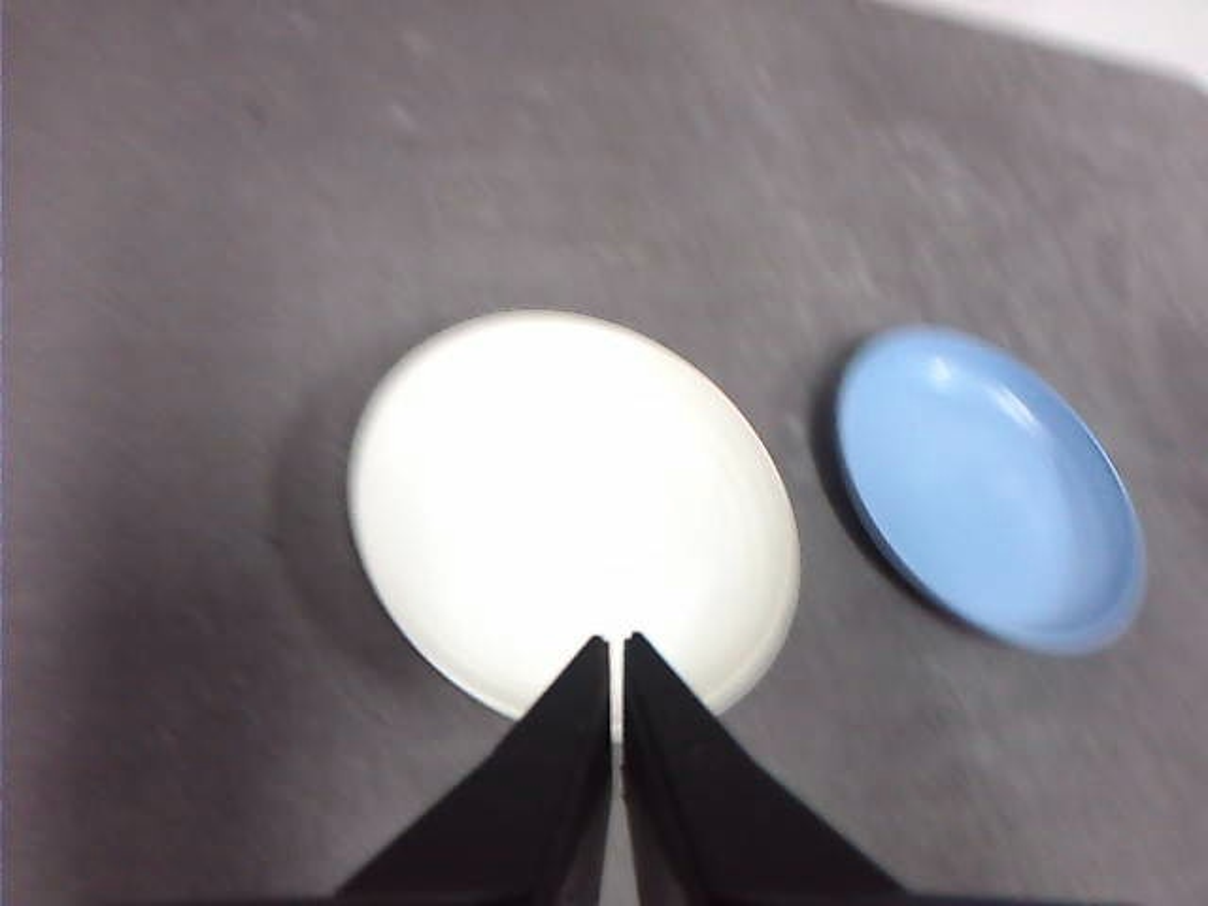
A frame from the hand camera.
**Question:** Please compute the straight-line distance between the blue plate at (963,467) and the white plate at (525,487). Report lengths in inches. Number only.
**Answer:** 10.6

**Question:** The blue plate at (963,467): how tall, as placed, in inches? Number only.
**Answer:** 0.9

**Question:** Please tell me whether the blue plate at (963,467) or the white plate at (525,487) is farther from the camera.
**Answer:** blue plate

